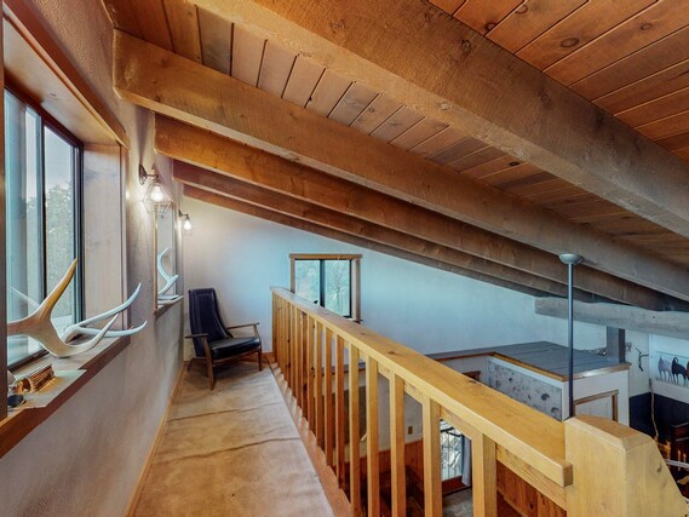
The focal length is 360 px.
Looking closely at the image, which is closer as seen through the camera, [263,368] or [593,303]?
[263,368]

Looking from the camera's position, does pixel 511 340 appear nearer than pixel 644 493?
No

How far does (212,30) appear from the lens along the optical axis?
1.48 metres

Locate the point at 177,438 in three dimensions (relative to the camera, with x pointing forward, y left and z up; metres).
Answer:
(2.45, 1.14, -1.23)

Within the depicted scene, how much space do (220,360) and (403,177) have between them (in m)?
2.72

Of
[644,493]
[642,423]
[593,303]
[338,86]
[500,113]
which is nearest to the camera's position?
[644,493]

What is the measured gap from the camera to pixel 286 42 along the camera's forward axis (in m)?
1.06

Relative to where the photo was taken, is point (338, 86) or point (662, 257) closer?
point (338, 86)

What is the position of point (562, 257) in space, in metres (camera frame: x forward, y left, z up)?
(1.81, -1.11, 0.01)

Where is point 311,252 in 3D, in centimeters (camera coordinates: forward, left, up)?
(525, 48, 9)

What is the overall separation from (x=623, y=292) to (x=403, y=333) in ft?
9.62

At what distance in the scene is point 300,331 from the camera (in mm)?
2509

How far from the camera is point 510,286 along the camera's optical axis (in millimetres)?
5859

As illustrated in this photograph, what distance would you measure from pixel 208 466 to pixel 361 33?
7.66ft

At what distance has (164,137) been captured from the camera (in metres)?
2.57

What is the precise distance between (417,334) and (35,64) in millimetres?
5540

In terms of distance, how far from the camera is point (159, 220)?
3.21 metres

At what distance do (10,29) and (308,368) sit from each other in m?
1.98

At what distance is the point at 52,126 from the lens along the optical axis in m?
1.41

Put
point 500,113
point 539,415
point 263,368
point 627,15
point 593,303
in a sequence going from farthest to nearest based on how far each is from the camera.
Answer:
point 593,303, point 263,368, point 500,113, point 627,15, point 539,415

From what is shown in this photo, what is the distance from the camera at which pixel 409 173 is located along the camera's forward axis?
220cm

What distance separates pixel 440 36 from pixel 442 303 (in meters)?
5.23

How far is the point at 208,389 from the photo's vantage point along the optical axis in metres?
3.47
